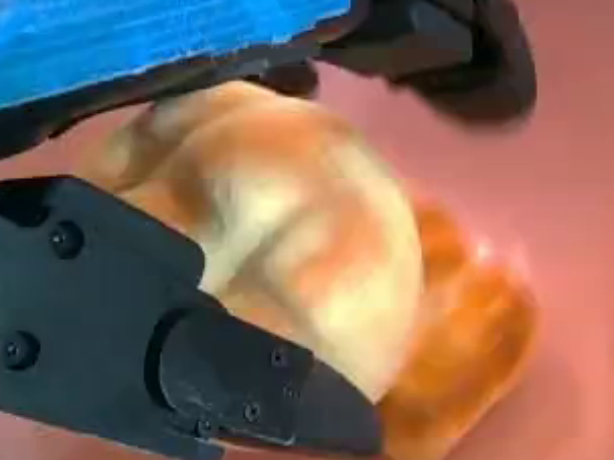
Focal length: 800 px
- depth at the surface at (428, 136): 0.258 meters.
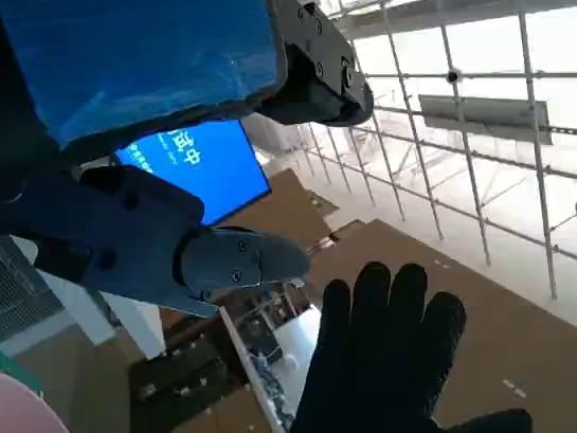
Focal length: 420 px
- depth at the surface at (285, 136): 5.357 meters.
